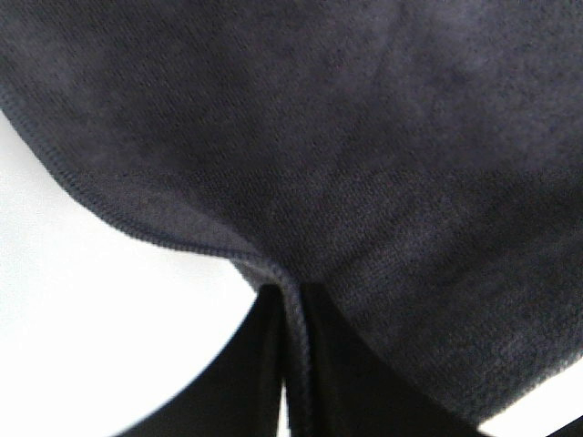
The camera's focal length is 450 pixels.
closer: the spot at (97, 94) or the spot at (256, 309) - the spot at (256, 309)
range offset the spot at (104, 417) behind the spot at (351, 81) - 4.2 cm
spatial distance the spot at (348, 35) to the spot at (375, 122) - 3.3 cm
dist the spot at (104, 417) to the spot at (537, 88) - 23.3 cm
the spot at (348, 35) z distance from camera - 16.3 cm
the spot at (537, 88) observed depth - 17.4 cm
